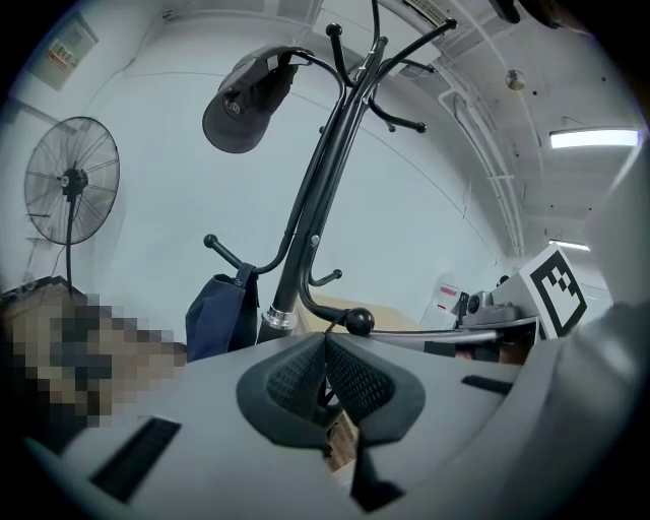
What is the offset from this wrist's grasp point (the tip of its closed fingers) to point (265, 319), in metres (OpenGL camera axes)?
(-0.094, -0.035, -0.097)

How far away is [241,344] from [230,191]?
962 mm

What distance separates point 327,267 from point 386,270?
1.953 ft

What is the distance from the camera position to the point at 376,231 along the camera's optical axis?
1260mm

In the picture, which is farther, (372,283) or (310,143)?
(372,283)

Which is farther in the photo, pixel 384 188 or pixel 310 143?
pixel 384 188

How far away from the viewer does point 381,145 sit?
1140mm

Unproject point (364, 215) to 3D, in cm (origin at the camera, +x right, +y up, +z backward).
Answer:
(31.3, 34.8, -119.5)

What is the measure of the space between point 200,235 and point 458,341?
1159mm

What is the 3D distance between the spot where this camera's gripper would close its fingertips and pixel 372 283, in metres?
1.316

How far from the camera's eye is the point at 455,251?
180.5 centimetres

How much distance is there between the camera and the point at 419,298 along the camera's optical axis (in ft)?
5.423

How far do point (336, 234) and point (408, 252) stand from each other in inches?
32.60

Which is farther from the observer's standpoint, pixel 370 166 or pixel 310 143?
pixel 370 166

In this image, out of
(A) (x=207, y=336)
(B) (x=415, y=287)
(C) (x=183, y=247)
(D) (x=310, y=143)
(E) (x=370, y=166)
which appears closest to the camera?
(A) (x=207, y=336)

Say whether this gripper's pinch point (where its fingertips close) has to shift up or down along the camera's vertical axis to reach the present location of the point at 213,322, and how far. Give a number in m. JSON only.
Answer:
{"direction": "down", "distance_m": 0.035}

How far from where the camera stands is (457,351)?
7.0 cm

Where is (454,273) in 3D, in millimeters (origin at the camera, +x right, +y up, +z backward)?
(1692, -196, -1666)

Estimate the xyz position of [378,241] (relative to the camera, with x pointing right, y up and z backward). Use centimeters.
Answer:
(45.9, 15.3, -128.6)

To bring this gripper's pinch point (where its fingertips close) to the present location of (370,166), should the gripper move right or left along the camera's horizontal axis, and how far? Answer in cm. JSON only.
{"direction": "right", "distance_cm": 36.5}

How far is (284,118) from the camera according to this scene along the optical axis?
0.845 metres

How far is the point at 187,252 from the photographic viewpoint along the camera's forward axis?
31.23 inches

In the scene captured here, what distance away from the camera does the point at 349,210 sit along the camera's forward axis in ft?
3.751

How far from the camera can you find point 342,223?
3.751 feet

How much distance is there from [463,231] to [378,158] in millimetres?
1801

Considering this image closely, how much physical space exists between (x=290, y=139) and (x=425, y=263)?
5.795 feet

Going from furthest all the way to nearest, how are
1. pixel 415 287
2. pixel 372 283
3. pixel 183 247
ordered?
pixel 415 287 → pixel 372 283 → pixel 183 247
